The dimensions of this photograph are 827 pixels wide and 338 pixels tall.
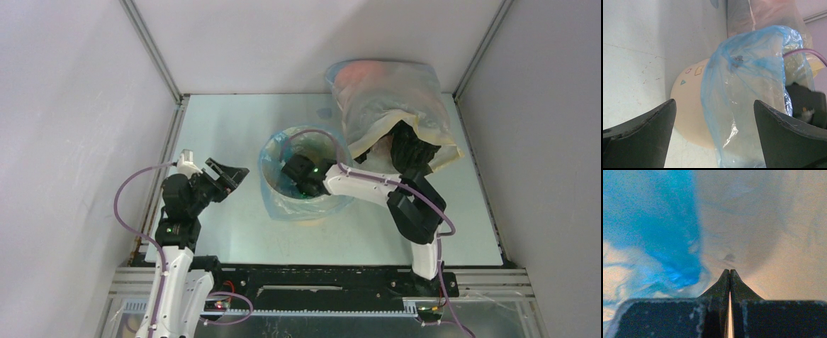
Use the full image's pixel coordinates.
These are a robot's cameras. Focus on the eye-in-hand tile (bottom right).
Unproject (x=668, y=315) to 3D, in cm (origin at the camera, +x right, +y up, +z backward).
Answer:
(-1.0, -1.3, -3.3)

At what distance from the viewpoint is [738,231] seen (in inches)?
6.26

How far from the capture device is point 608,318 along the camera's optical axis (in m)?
0.222

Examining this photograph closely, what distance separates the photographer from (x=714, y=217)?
0.152 m

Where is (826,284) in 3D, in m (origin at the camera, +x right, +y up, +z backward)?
(0.155, -0.042, -0.193)

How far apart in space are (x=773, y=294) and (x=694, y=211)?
0.151 metres

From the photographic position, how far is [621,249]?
17.2 cm

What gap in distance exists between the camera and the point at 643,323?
0.107ft

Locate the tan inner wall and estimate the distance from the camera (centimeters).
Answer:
(808, 240), 16.1 centimeters

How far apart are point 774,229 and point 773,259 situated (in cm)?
3.9

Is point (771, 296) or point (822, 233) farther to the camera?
point (771, 296)

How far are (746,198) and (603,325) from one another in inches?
10.10

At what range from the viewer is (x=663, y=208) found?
0.486ft

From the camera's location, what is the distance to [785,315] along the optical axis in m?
0.030

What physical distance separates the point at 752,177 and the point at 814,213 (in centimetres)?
7.5

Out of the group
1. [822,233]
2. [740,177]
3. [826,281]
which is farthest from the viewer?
[826,281]

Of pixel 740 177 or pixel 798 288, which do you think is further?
pixel 798 288

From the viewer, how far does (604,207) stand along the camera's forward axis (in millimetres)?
150
